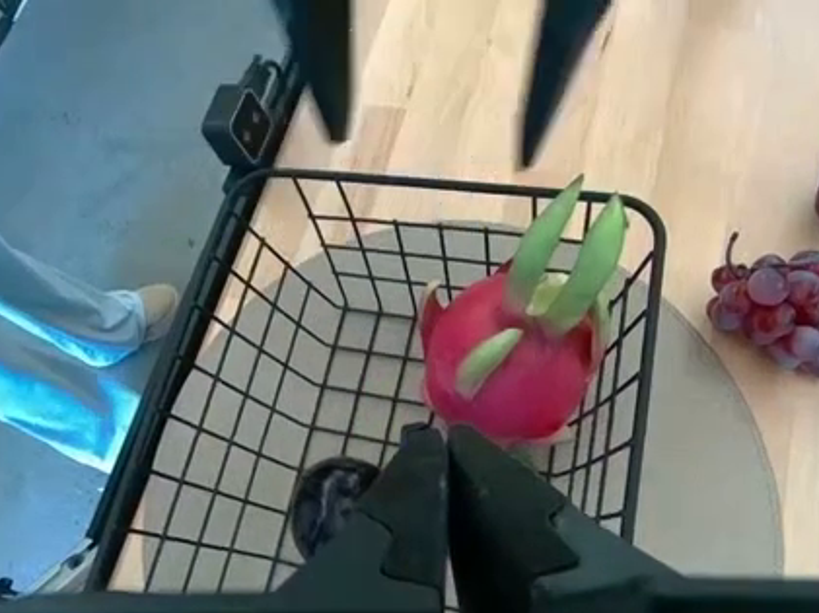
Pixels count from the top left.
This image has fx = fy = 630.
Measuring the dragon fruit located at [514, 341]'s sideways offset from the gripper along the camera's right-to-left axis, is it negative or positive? negative
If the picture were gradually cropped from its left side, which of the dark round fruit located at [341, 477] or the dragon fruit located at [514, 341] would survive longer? the dragon fruit
